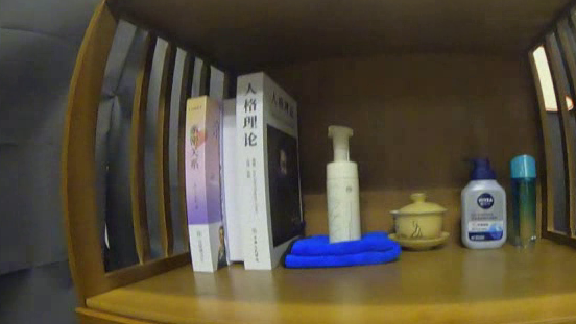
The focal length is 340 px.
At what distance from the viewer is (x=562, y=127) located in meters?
0.35

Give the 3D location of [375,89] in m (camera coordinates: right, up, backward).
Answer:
(0.137, 0.144, -0.548)

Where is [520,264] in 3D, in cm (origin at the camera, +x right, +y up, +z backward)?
(23.9, -11.2, -27.8)

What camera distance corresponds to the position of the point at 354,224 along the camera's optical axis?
428mm

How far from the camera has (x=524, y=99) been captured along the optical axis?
0.46 metres

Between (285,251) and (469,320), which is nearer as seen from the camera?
(469,320)

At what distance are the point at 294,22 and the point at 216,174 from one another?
260 mm

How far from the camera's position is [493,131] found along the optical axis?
47.2 cm

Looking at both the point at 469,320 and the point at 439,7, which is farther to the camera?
the point at 439,7

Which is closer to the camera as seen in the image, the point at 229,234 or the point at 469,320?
the point at 469,320

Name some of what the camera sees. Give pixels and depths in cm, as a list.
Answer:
- white pump bottle (342, 189): 43.7 cm
- folded blue cloth (341, 251): 36.6 cm
- countertop stand upright books (242, 178): 39.8 cm
- blue-capped bottle (483, 207): 38.7 cm
- lidded tea bowl (418, 222): 41.0 cm
- slim teal bottle (524, 199): 36.9 cm

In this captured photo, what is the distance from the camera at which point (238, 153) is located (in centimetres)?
40.4

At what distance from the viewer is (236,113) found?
1.358 feet

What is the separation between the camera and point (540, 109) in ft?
1.40

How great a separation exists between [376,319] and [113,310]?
226mm

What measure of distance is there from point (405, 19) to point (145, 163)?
15.63 inches

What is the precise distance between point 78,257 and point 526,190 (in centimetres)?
52.7

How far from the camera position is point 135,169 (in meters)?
0.38
